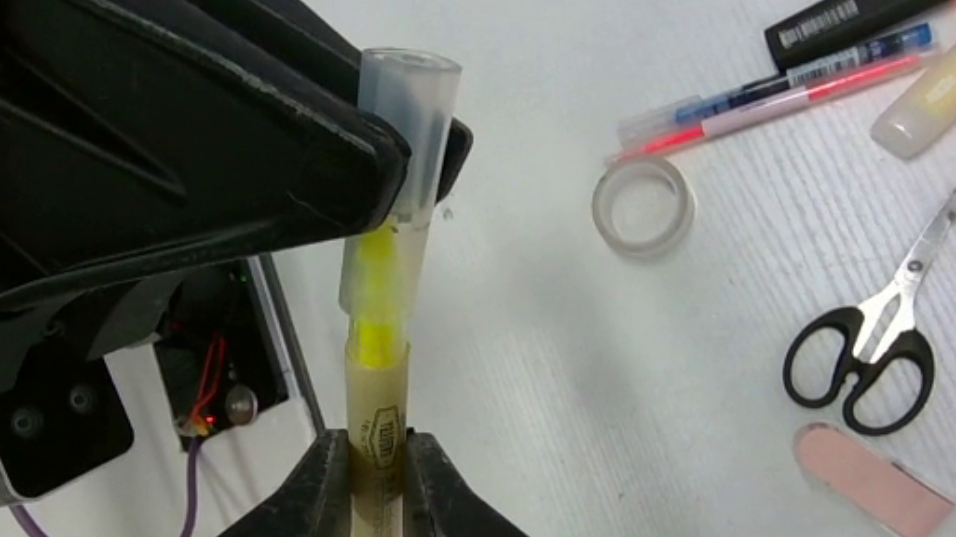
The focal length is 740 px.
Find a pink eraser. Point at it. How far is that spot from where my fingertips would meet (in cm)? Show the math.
Where the fingertips would meet: pixel (377, 445), depth ≈ 14.9 cm
Pink eraser: pixel (874, 480), depth ≈ 30.8 cm
Forward = object depth - fingertip depth = 30.8 - 14.9 = 15.9 cm
Right of the fingertips ≈ 21.1 cm
Down from the fingertips ≈ 3.8 cm
Distance = √(forward² + right² + down²) = √(15.9² + 21.1² + 3.8²) = 26.7 cm
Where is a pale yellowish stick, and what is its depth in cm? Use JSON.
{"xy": [934, 105], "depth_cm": 32.2}
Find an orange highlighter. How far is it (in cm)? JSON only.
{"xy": [889, 0], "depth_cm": 32.9}
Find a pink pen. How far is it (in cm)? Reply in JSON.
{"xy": [841, 86], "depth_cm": 34.6}
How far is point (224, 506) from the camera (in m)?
0.55
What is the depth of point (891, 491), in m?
0.31
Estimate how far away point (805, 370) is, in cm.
35.2
